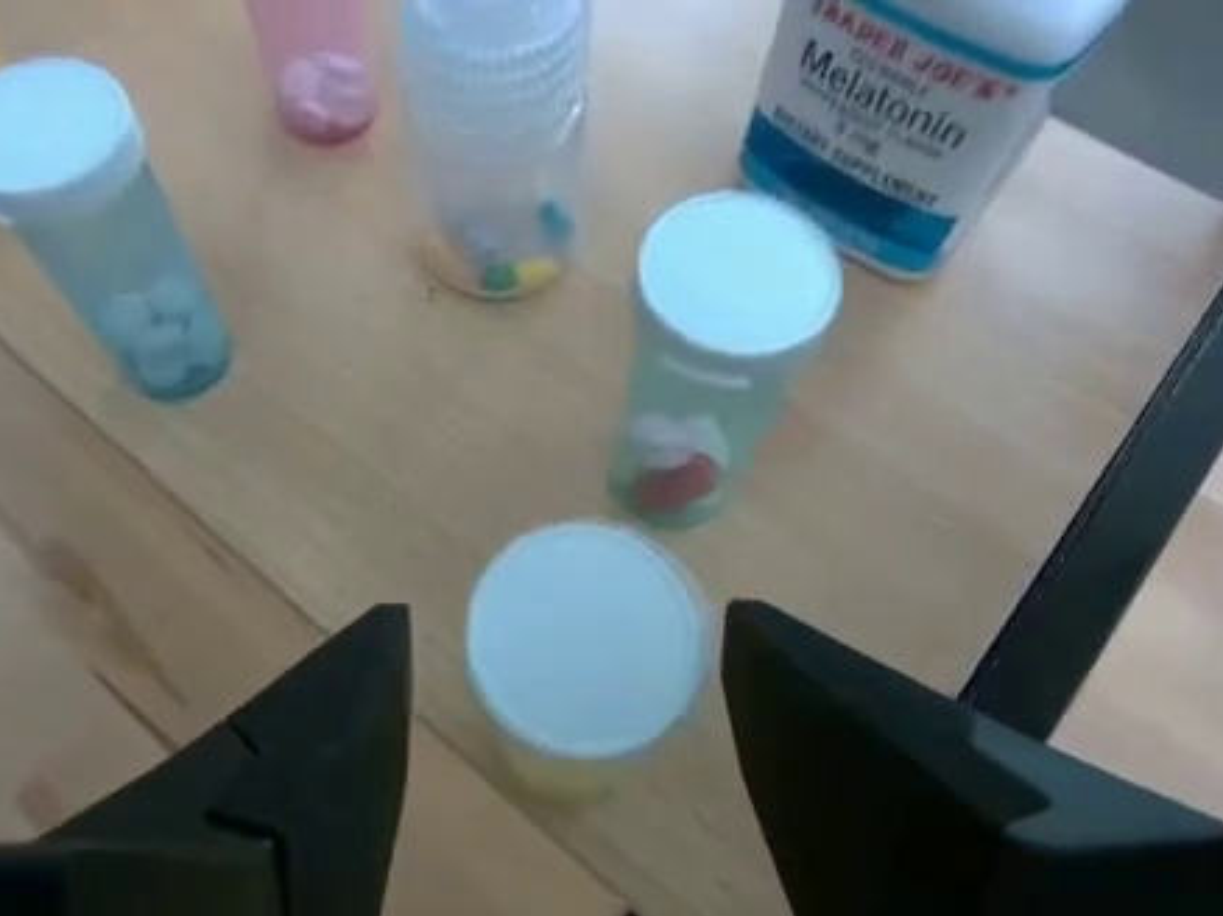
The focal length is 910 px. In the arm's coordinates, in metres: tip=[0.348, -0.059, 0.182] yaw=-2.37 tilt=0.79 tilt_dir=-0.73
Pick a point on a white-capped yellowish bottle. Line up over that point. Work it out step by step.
White-capped yellowish bottle: pixel (582, 660)
Spot straight below the gripper: (593, 654)
Gap right in the image ~ -0.002 m
Gap up in the image ~ -0.004 m
Image right, in the arm's axes = (cos(yaw), sin(yaw)) = (cos(-2.37), sin(-2.37)) = (-0.717, -0.697)
Image up, in the arm's axes = (-sin(yaw), cos(yaw)) = (0.697, -0.717)
Move = gap right * image right + gap up * image up = -0.002 * (-0.717, -0.697) + (-0.004) * (0.697, -0.717) = (-0.001, 0.004) m
Goal = tip + move = (0.348, -0.059) + (-0.001, 0.004) = (0.347, -0.055) m
Length of the move = sqrt((-0.001)**2 + 0.004**2) = 0.004 m
Lined up to begin with (within 0.02 m)? 0.004 < 0.02, so yes
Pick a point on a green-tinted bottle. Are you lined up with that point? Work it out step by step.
Green-tinted bottle: pixel (719, 358)
Spot straight below the gripper: (593, 654)
Gap right in the image ~ 0.017 m
Gap up in the image ~ 0.034 m
Image right, in the arm's axes = (cos(yaw), sin(yaw)) = (cos(-2.37), sin(-2.37)) = (-0.717, -0.697)
Image up, in the arm's axes = (-sin(yaw), cos(yaw)) = (0.697, -0.717)
Move = gap right * image right + gap up * image up = 0.017 * (-0.717, -0.697) + 0.034 * (0.697, -0.717) = (0.012, -0.036) m
Goal = tip + move = (0.348, -0.059) + (0.012, -0.036) = (0.360, -0.095) m
Length of the move = sqrt(0.012**2 + (-0.036)**2) = 0.038 m
Lined up (within 0.02 m)? 0.038 >= 0.02, so no
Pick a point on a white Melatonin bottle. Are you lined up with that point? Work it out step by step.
White Melatonin bottle: pixel (917, 118)
Spot straight below the gripper: (593, 654)
Gap right in the image ~ 0.060 m
Gap up in the image ~ 0.096 m
Image right, in the arm's axes = (cos(yaw), sin(yaw)) = (cos(-2.37), sin(-2.37)) = (-0.717, -0.697)
Image up, in the arm's axes = (-sin(yaw), cos(yaw)) = (0.697, -0.717)
Move = gap right * image right + gap up * image up = 0.060 * (-0.717, -0.697) + 0.096 * (0.697, -0.717) = (0.024, -0.111) m
Goal = tip + move = (0.348, -0.059) + (0.024, -0.111) = (0.372, -0.170) m
Length of the move = sqrt(0.024**2 + (-0.111)**2) = 0.114 m
Lined up (within 0.02 m)? 0.114 >= 0.02, so no
